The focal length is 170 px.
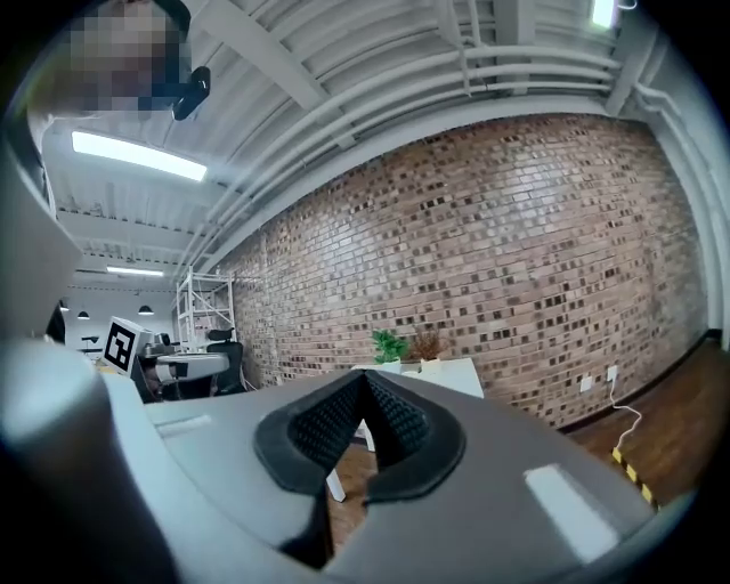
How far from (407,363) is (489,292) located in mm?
675

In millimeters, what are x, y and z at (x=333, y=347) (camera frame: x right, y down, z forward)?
(-266, 480, 1330)

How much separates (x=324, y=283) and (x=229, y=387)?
1.406m

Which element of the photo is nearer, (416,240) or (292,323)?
(416,240)

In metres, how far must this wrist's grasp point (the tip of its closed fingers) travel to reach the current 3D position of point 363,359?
1.207

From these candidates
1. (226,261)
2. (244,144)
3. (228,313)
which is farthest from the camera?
(226,261)

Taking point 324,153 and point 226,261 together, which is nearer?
point 324,153

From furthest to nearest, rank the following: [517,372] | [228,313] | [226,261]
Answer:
[226,261]
[228,313]
[517,372]

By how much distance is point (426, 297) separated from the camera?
104.8 centimetres

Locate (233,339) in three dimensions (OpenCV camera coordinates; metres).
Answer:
(-1.862, 0.724, 2.006)

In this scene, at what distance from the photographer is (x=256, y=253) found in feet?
6.196

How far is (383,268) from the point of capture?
46.31 inches

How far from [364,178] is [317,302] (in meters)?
1.104

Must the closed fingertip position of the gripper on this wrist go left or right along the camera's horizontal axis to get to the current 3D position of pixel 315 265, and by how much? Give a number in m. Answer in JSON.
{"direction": "left", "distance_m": 0.435}

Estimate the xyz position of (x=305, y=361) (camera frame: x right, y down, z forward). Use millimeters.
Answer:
(-563, 671, 1457)

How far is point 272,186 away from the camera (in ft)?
4.864

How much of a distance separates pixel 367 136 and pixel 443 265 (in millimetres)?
1355

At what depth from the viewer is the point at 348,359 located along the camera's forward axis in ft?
4.156

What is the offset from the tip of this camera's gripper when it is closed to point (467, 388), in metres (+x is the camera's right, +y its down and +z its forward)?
(0.430, 0.374, 0.504)

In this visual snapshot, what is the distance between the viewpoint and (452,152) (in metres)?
0.981

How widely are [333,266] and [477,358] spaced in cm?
119.8

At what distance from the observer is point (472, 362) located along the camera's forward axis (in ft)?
2.955

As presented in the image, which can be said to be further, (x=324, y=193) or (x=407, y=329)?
(x=324, y=193)

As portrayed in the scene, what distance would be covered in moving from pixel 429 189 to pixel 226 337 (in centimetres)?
236.0

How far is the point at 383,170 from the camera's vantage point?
121.0 cm

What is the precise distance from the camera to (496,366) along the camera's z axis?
0.835m

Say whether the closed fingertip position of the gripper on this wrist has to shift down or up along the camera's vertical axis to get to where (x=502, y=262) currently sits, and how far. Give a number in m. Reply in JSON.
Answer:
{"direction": "up", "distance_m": 0.197}
